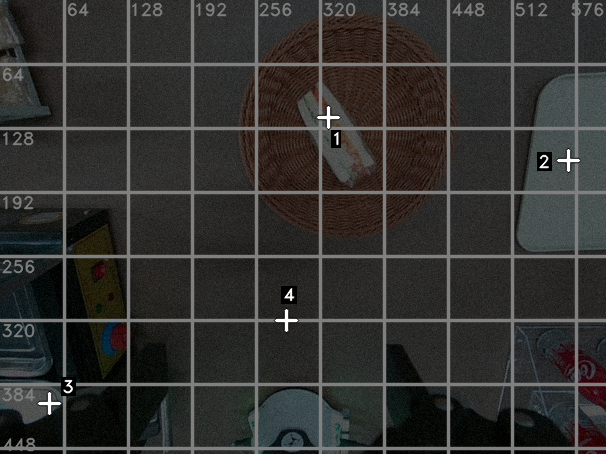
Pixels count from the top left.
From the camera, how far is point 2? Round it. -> About 55 cm.
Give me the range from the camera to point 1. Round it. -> About 47 cm.
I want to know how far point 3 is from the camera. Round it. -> I'd estimate 58 cm.
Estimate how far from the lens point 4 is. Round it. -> Estimated at 66 cm.
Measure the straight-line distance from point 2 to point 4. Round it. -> About 52 cm, straight-line.
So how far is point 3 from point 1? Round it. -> Around 61 cm, point to point.
